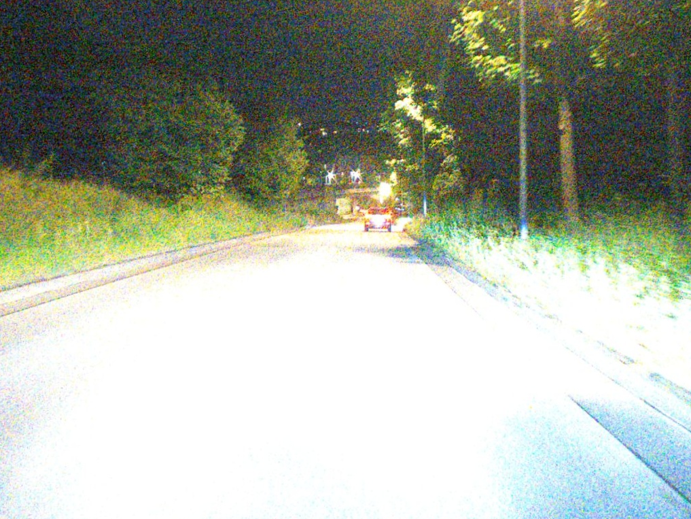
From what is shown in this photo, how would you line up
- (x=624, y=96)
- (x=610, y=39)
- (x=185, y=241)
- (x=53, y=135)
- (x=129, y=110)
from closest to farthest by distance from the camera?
1. (x=610, y=39)
2. (x=185, y=241)
3. (x=624, y=96)
4. (x=129, y=110)
5. (x=53, y=135)

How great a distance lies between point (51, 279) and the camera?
62.7 ft

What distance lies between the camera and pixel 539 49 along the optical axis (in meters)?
24.2

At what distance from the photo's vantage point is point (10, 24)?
55.4 m

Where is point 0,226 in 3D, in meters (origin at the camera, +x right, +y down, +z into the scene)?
(-6.84, -0.62, 21.92)

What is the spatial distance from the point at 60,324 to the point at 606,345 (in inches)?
272

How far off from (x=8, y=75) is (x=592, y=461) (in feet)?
177

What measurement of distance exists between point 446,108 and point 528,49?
11761mm

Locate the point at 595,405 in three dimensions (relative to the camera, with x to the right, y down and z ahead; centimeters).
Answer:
(197, 109, 865)

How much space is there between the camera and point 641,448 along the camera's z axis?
7.07 metres

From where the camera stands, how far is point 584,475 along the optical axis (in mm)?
6355

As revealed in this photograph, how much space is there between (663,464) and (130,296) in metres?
12.9

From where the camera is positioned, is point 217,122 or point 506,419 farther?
point 217,122

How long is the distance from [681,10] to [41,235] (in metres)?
12.6

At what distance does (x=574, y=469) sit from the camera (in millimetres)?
6546

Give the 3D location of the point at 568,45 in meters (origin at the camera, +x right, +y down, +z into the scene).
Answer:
(4.99, -4.57, 24.29)

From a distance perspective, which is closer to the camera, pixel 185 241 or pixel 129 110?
pixel 185 241

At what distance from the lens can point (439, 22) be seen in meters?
33.7

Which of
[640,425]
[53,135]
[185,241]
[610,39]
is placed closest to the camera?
[640,425]

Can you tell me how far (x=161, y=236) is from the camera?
1212 inches

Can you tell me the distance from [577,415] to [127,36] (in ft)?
124

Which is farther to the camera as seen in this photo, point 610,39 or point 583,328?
point 610,39

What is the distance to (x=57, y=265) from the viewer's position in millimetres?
19687
